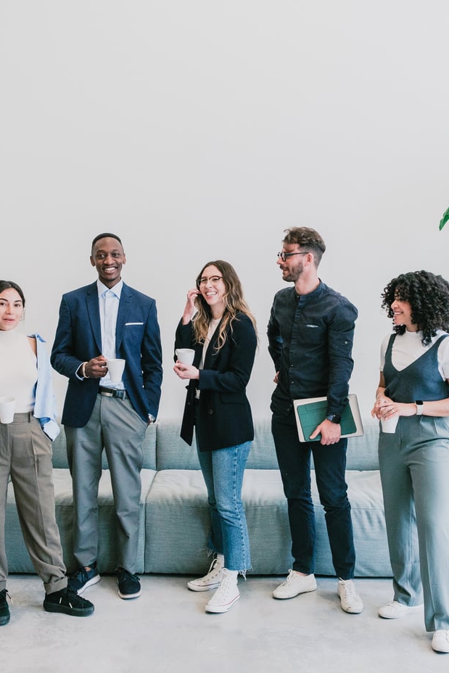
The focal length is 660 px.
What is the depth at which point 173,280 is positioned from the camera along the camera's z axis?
13.7 ft

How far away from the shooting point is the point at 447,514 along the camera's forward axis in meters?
2.63

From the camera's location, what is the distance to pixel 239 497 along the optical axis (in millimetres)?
3032

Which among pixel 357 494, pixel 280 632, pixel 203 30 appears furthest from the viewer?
pixel 203 30

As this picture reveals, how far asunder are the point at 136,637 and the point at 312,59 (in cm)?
336

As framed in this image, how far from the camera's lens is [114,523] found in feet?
10.8

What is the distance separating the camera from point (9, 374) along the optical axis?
2.87m

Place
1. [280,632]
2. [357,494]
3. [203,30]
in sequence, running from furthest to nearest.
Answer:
1. [203,30]
2. [357,494]
3. [280,632]

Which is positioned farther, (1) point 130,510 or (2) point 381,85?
(2) point 381,85

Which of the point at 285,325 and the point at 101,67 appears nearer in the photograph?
the point at 285,325

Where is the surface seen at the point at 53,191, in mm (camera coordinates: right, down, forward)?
(-1078, -911, 4136)

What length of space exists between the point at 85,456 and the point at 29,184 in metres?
1.94

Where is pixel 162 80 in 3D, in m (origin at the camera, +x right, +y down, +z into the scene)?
(-0.39, -1.60, 4.08)

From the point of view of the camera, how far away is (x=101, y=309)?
3128 millimetres

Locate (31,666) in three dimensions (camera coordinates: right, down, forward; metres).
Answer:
(-0.72, 1.23, 2.49)

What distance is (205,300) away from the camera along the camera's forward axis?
3032 millimetres

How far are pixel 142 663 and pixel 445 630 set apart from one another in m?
1.18

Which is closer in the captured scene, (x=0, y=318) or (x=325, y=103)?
(x=0, y=318)

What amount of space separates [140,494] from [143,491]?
25 centimetres

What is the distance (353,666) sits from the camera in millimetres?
2491

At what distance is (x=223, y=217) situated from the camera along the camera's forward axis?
4.13 meters

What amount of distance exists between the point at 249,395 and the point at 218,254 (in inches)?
36.3

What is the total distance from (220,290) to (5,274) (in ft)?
6.07
